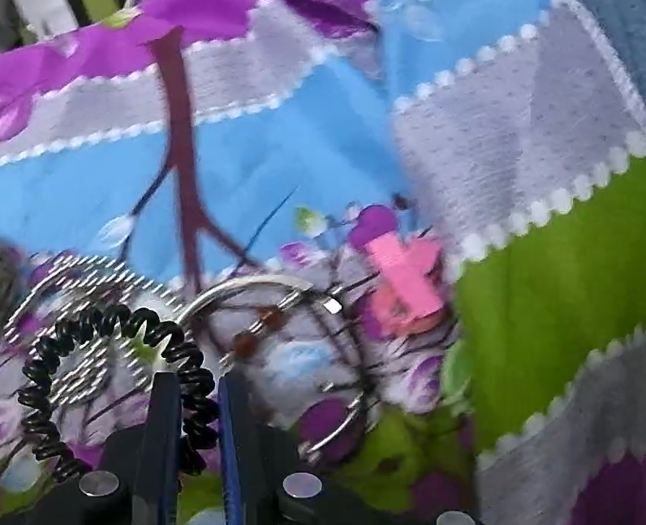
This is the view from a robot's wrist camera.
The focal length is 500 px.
Which one is deeper in the image, the spot at pixel (597, 176) or the spot at pixel (338, 391)?
[A] the spot at pixel (597, 176) [B] the spot at pixel (338, 391)
B
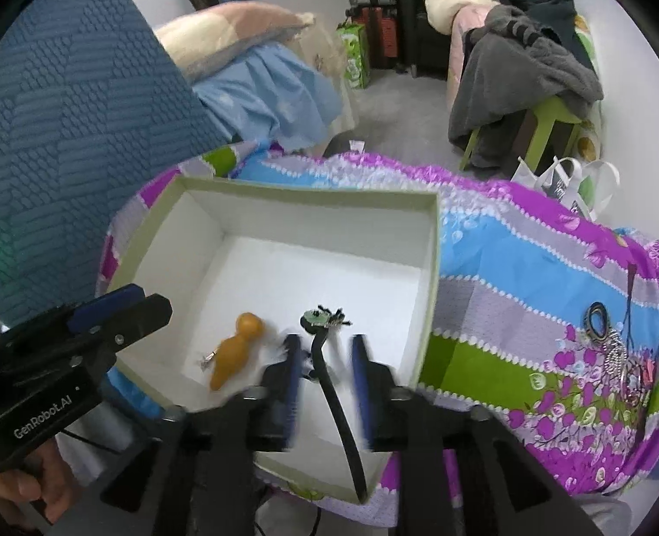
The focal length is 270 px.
Which one is deeper in the image, the spot at pixel (204, 217) or the spot at pixel (364, 82)?
[A] the spot at pixel (364, 82) [B] the spot at pixel (204, 217)
A
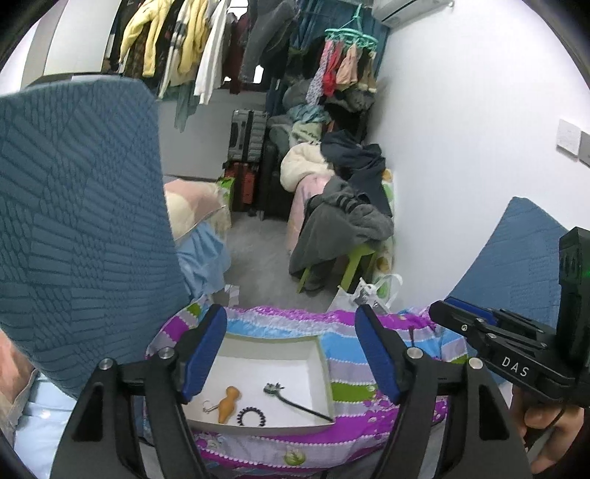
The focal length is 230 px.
Which one is deeper in the image, the spot at pixel (419, 227) or the spot at pixel (309, 439)?
[A] the spot at pixel (309, 439) [B] the spot at pixel (419, 227)
B
